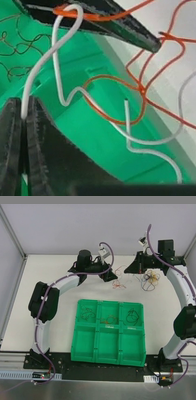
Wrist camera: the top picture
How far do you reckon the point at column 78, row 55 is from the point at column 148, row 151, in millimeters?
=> The distance of the point at column 78, row 55 from the point at column 148, row 151 is about 111 mm.
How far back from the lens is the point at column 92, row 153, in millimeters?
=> The camera sees the point at column 92, row 153 at a depth of 428 mm.
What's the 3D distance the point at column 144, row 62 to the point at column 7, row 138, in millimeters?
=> A string stretched from the point at column 144, row 62 to the point at column 7, row 138 would measure 325 mm.
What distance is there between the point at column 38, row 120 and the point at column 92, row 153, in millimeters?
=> A string stretched from the point at column 38, row 120 to the point at column 92, row 153 would measure 318 mm.
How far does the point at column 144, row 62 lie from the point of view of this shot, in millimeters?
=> By my estimate, the point at column 144, row 62 is 416 mm from the camera.
